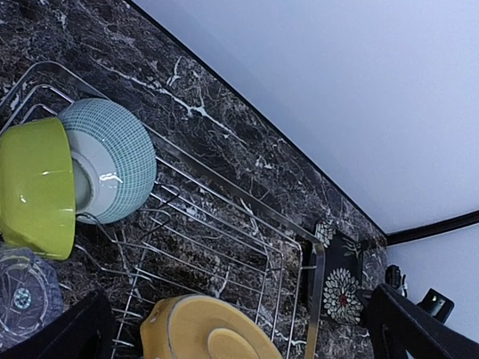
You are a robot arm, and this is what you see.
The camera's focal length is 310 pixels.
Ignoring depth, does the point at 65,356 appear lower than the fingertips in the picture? yep
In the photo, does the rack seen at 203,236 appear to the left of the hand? yep
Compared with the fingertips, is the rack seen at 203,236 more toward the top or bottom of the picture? top
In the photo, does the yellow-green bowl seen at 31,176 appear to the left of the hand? yep
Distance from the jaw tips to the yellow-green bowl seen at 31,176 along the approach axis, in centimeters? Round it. 8 cm
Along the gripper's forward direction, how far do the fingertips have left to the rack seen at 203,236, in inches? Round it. 10 in
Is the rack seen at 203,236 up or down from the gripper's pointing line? down
